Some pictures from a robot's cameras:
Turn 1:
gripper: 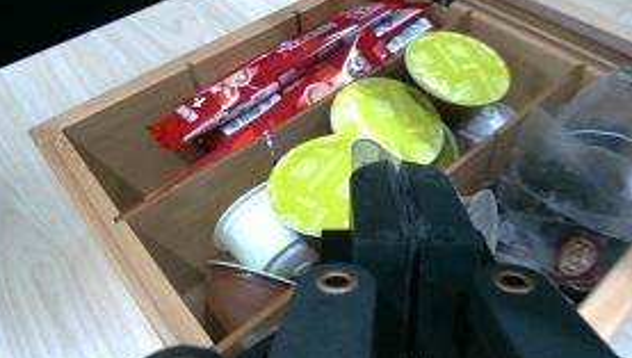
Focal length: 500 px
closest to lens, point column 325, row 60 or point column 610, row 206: point column 610, row 206
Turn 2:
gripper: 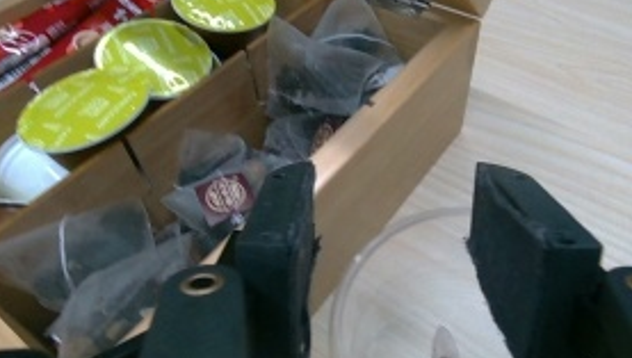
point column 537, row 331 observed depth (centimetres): 7.3
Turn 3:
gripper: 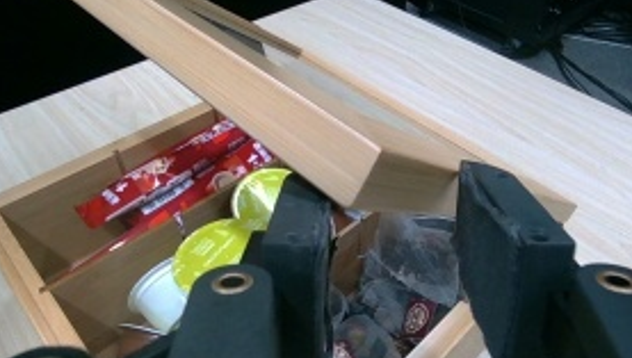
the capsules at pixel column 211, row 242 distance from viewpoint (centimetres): 25.0
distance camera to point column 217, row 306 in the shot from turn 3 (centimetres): 6.5
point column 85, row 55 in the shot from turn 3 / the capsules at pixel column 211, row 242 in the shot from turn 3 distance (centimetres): 84.9
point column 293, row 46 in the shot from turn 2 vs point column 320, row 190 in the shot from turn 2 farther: point column 293, row 46 in the shot from turn 2
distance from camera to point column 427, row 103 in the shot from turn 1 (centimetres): 23.3
